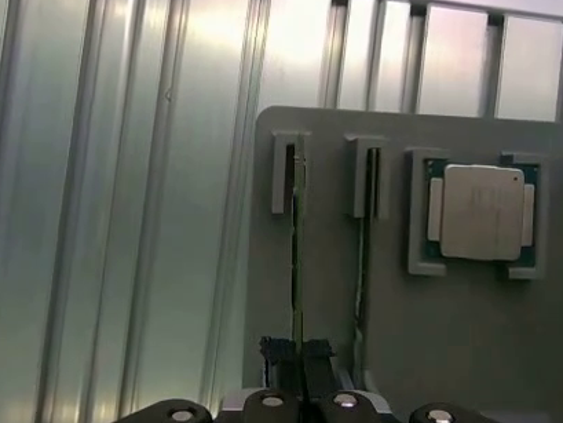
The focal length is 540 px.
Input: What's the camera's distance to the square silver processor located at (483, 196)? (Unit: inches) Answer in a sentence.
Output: In this image, the depth of the square silver processor located at (483, 196) is roughly 9.7 in.
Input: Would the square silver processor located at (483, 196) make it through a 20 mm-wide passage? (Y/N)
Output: N.
